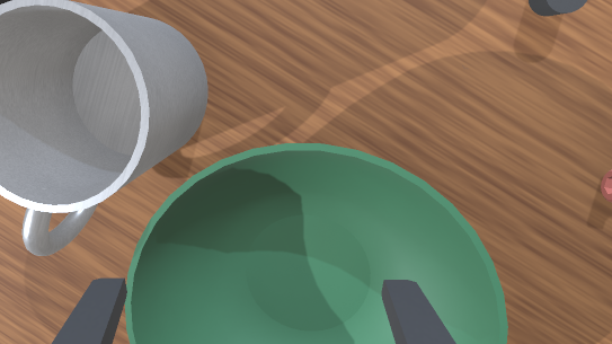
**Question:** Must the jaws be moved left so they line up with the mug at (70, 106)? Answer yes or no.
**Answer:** Yes.

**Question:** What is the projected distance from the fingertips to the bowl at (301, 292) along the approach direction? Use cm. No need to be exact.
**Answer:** 12cm.

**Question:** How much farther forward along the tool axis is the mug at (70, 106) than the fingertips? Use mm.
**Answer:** 159mm.

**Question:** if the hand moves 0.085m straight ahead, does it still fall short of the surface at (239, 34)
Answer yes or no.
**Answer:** Yes.

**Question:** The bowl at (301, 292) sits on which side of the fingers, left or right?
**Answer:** Right.

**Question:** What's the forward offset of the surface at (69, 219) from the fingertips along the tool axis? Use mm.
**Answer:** 114mm.

